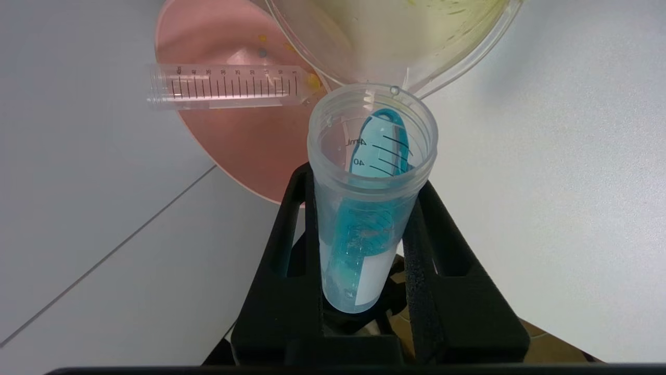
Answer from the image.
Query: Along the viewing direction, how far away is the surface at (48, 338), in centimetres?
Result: Depth: 30.8 centimetres.
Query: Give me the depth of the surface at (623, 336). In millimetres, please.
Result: Depth: 263 millimetres.
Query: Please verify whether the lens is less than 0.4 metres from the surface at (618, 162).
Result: yes
